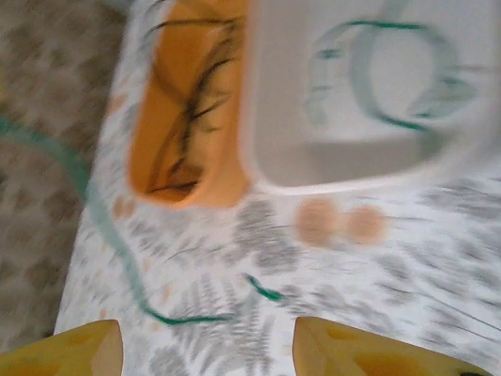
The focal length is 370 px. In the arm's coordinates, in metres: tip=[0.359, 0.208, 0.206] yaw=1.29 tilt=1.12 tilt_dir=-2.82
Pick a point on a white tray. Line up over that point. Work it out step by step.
White tray: pixel (316, 135)
Where the gripper would land: (461, 338)
Offset right in the image ≈ -0.063 m
Offset up in the image ≈ 0.162 m
Image right, in the arm's axes = (cos(yaw), sin(yaw)) = (cos(1.29), sin(1.29)) = (0.277, 0.961)
Image up, in the arm's axes = (-sin(yaw), cos(yaw)) = (-0.961, 0.277)
Move = offset right * image right + offset up * image up = -0.063 * (0.277, 0.961) + 0.162 * (-0.961, 0.277) = (-0.173, -0.016) m
New position = tip + move = (0.359, 0.208) + (-0.173, -0.016) = (0.186, 0.192) m
Distance to move = sqrt((-0.173)^2 + (-0.016)^2) = 0.174 m
Already lined up (within 0.02 m)? 0.174 >= 0.02, so no
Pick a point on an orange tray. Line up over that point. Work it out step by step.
Orange tray: pixel (185, 164)
Where the gripper would land: (461, 338)
Offset right in the image ≈ -0.240 m
Offset up in the image ≈ 0.207 m
Image right, in the arm's axes = (cos(yaw), sin(yaw)) = (cos(1.29), sin(1.29)) = (0.277, 0.961)
Image up, in the arm's axes = (-sin(yaw), cos(yaw)) = (-0.961, 0.277)
Move = offset right * image right + offset up * image up = -0.240 * (0.277, 0.961) + 0.207 * (-0.961, 0.277) = (-0.265, -0.173) m
New position = tip + move = (0.359, 0.208) + (-0.265, -0.173) = (0.094, 0.035) m
Distance to move = sqrt((-0.265)^2 + (-0.173)^2) = 0.316 m
Already lined up (within 0.02 m)? 0.316 >= 0.02, so no
